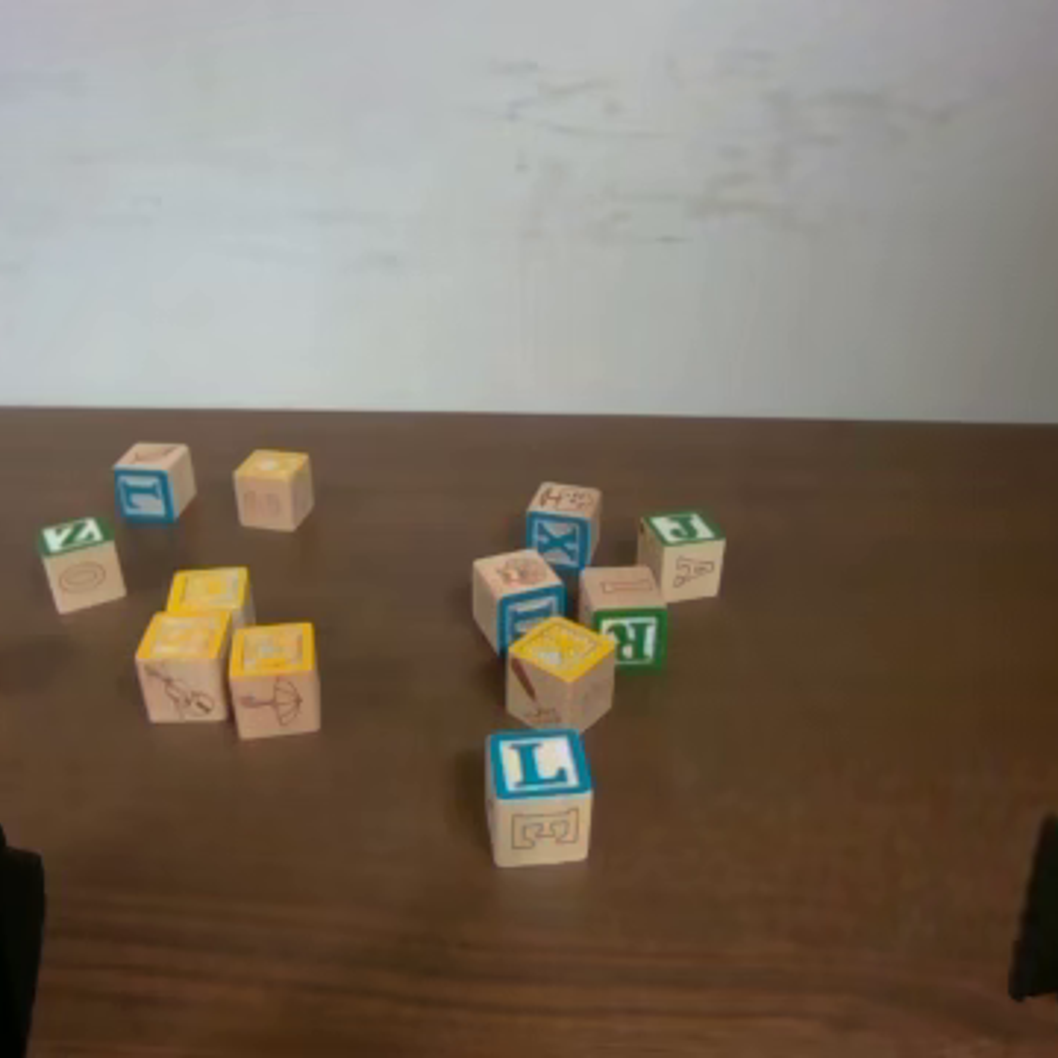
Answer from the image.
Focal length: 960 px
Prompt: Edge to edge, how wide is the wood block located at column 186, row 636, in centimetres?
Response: 3.2

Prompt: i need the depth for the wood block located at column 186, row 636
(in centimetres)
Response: 36.6

